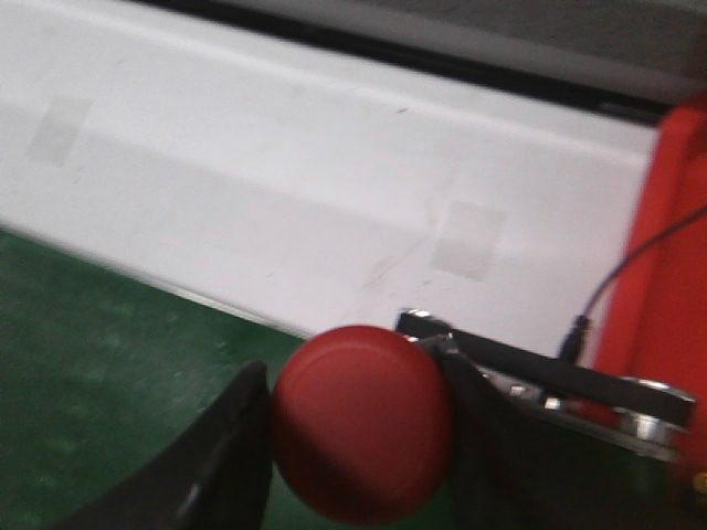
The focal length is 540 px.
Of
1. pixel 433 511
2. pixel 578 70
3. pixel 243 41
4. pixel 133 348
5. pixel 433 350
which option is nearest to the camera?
pixel 433 350

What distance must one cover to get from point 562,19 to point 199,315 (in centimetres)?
19.8

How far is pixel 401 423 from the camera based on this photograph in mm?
98

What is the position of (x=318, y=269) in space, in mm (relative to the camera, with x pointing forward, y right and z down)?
(299, -17, 10)

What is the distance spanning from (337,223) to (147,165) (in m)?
0.13

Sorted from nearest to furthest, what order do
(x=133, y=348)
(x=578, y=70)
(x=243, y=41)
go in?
(x=133, y=348) < (x=578, y=70) < (x=243, y=41)

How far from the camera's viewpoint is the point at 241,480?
84mm

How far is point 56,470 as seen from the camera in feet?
0.74

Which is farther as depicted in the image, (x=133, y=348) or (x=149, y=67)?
(x=149, y=67)

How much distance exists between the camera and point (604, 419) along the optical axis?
0.20m

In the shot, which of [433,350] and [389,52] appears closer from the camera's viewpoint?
[433,350]

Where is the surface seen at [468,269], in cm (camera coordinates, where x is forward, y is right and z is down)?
(28.7, 6.3, 0.9)

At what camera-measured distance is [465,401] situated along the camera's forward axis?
0.09m

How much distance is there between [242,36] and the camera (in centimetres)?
35.3

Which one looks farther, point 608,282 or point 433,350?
point 608,282

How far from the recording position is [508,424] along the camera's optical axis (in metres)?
0.08

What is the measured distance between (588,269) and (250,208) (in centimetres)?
18.6

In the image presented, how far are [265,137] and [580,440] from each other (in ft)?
0.76

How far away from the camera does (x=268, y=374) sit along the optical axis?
104 mm

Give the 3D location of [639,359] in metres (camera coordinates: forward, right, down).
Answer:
(0.247, 0.130, 0.048)

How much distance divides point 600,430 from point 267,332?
13.0 cm

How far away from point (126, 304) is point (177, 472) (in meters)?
0.18

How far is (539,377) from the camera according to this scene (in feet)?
0.68
